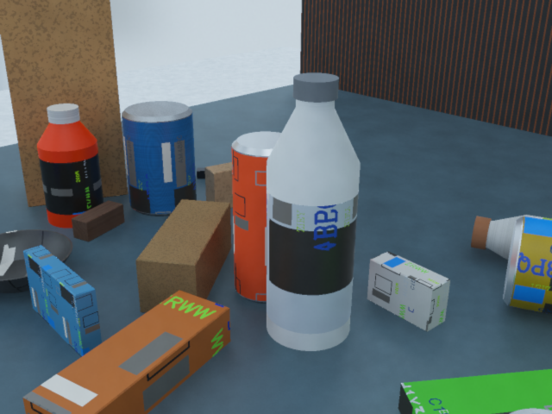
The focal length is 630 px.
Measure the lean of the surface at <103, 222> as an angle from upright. About 0°.
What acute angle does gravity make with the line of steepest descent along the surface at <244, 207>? About 0°.
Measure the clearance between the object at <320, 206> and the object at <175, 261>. About 5 centimetres.
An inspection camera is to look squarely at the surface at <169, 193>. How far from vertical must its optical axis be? About 90°.
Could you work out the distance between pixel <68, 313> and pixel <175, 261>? About 9 centimetres.
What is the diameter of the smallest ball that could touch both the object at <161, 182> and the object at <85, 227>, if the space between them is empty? About 2 centimetres.
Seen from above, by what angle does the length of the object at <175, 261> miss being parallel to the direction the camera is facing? About 9°.
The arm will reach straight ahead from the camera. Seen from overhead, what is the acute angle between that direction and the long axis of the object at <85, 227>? About 28°.
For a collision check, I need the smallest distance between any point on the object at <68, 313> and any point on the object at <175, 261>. About 5 centimetres.
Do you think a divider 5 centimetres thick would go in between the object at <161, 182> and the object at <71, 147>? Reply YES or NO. NO.
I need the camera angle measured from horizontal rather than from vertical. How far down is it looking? About 24°.
